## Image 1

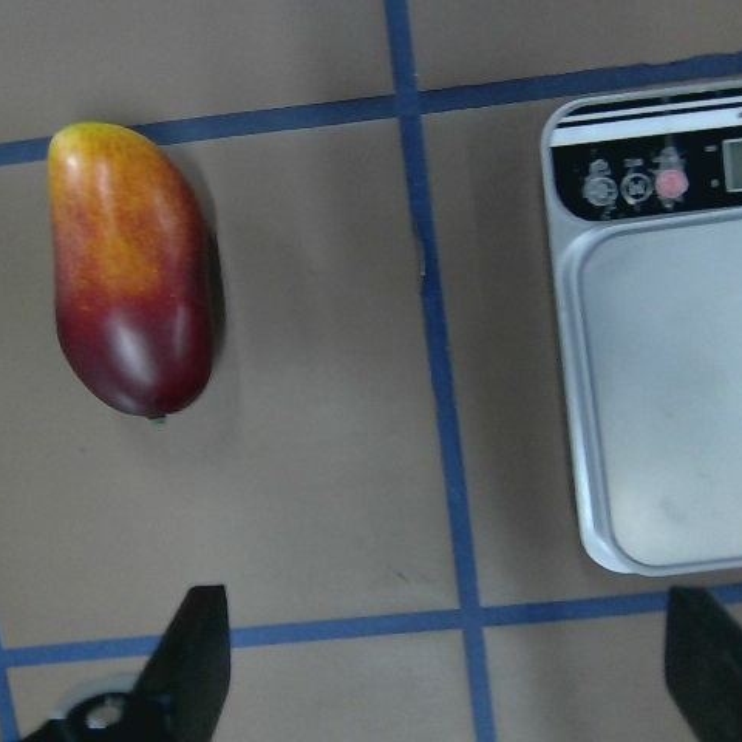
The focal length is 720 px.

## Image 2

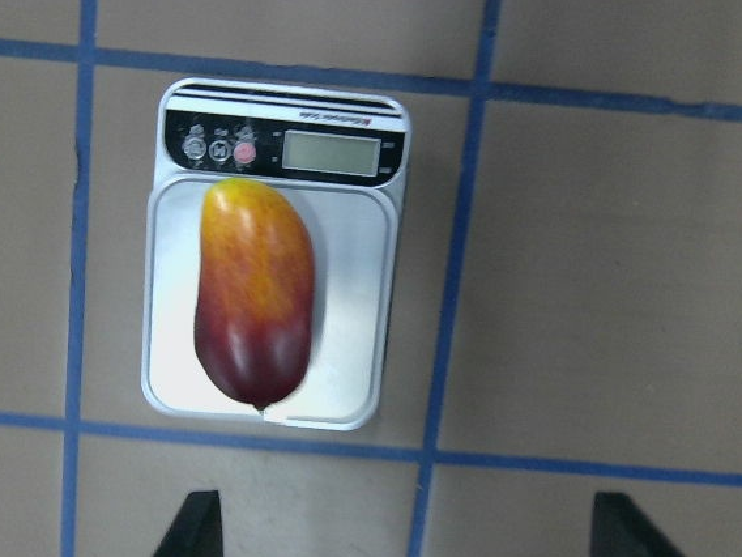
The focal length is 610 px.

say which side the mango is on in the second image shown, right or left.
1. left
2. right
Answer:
1. left
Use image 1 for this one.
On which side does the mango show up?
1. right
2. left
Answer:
2. left
